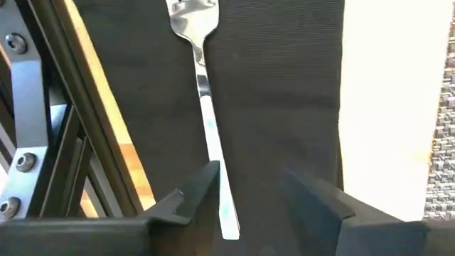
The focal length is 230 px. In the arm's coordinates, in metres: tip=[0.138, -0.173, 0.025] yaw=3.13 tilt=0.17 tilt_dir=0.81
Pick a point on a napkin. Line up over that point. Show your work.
Napkin: at (276, 92)
Where the gripper would land: (253, 132)
Offset right in the image: about 0.013 m
Offset up in the image: about 0.026 m
Image right, in the arm's axes = (cos(yaw), sin(yaw)) = (cos(3.13), sin(3.13)) = (-1.000, 0.012)
Image up, in the arm's axes = (-sin(yaw), cos(yaw)) = (-0.012, -1.000)
Move = offset right * image right + offset up * image up = 0.013 * (-1.000, 0.012) + 0.026 * (-0.012, -1.000) = (-0.013, -0.026) m
Goal = tip + move = (0.138, -0.173) + (-0.013, -0.026) = (0.125, -0.199) m
Distance to move = sqrt((-0.013)^2 + (-0.026)^2) = 0.029 m
Lined up already (within 0.02 m)? 0.029 >= 0.02, so no
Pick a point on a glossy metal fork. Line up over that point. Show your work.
Glossy metal fork: at (207, 107)
Where the gripper would land: (253, 132)
Offset right in the image: about -0.028 m
Offset up in the image: about 0.016 m
Image right, in the arm's axes = (cos(yaw), sin(yaw)) = (cos(3.13), sin(3.13)) = (-1.000, 0.012)
Image up, in the arm's axes = (-sin(yaw), cos(yaw)) = (-0.012, -1.000)
Move = offset right * image right + offset up * image up = -0.028 * (-1.000, 0.012) + 0.016 * (-0.012, -1.000) = (0.028, -0.016) m
Goal = tip + move = (0.138, -0.173) + (0.028, -0.016) = (0.166, -0.189) m
Distance to move = sqrt(0.028^2 + (-0.016)^2) = 0.032 m
Lined up already (within 0.02 m)? 0.032 >= 0.02, so no
